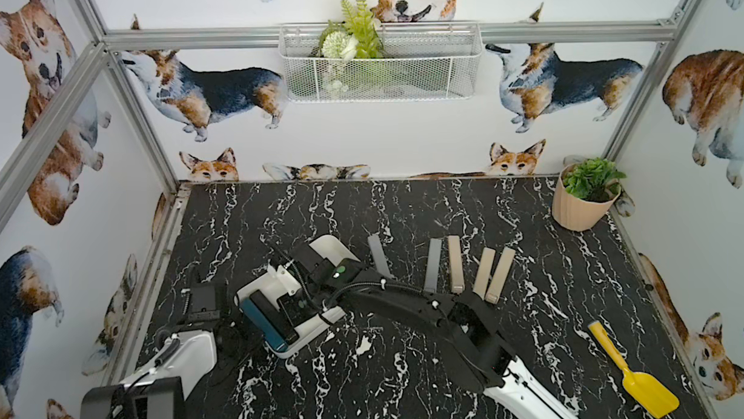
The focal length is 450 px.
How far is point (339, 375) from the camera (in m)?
0.899
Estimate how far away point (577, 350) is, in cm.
92.8
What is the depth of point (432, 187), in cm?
123.6
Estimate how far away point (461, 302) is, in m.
0.651
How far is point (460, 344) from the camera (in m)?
0.622
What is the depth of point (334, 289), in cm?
74.5
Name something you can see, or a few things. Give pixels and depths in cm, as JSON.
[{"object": "yellow plastic shovel", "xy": [640, 384], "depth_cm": 88.1}, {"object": "potted green plant", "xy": [586, 190], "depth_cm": 103.2}]
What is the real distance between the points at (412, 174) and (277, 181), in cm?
38.2
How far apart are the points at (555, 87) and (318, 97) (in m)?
0.579
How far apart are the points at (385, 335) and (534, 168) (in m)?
0.664
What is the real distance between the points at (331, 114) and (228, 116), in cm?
25.2
